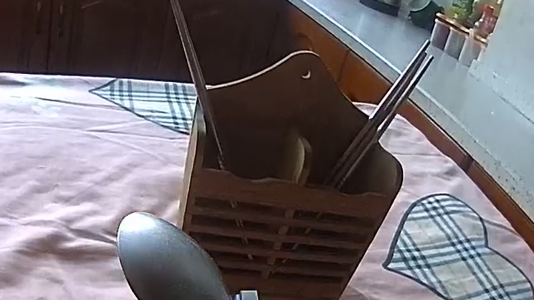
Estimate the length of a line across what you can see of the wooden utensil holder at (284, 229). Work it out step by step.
Actual size ≈ 18.2 cm
Opposite edges: (210, 87), (352, 275)
Size in the image = √((352 − 210)² + (275 − 87)²) = 236 px
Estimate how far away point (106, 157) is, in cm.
46.9
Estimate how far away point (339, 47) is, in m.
1.048
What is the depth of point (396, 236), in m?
0.470
